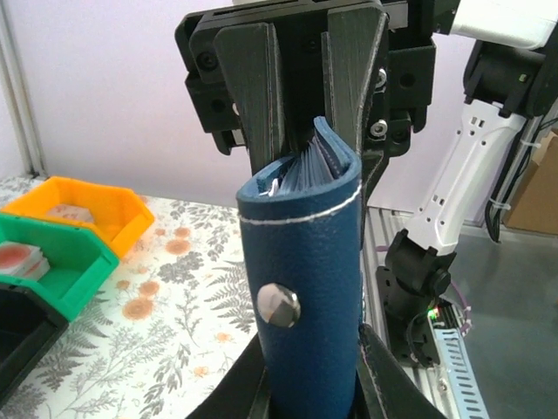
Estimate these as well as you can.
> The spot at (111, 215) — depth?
Somewhere near 0.697 m.
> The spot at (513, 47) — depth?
Somewhere near 0.376 m.
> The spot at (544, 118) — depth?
Somewhere near 0.682 m.
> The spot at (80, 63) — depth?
Somewhere near 0.749 m.
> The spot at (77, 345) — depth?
Somewhere near 0.499 m.
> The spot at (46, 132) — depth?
Somewhere near 0.834 m.
